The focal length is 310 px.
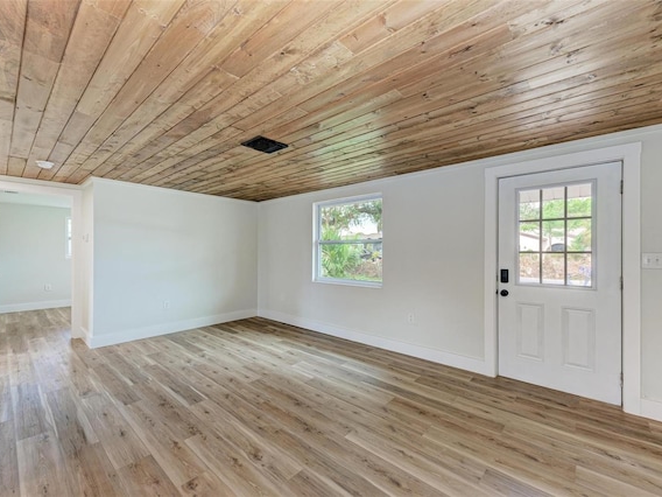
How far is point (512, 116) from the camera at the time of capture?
2.09m

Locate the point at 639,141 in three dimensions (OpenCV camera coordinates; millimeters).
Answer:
(2416, -835, 2297)

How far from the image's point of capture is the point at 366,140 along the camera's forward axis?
8.57ft

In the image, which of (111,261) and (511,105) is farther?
(111,261)

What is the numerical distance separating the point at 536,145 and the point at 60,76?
3.44 m

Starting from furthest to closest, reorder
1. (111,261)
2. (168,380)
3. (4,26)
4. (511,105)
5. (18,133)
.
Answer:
(111,261), (168,380), (18,133), (511,105), (4,26)

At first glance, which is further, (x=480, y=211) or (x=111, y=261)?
(x=111, y=261)

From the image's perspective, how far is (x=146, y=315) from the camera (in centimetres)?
462

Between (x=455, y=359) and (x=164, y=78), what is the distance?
3476mm

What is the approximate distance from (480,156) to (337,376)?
8.70 ft

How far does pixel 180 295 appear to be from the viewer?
4.96 metres

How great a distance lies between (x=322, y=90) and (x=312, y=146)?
0.97m

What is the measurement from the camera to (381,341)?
3.98 meters

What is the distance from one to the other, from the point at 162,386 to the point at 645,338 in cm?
413

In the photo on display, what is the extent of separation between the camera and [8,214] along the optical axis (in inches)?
258

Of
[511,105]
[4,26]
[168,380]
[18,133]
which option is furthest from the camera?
[168,380]

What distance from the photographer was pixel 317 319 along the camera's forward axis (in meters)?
4.84

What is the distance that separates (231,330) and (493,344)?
3.72m

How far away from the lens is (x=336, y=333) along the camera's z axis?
454cm

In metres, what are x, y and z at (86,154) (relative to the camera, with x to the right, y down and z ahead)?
(-2.39, -0.92, 3.15)

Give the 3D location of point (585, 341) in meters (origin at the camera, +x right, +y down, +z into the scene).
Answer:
(2.22, 0.81, 2.58)

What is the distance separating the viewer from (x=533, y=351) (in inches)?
112

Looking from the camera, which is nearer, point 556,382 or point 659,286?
point 659,286
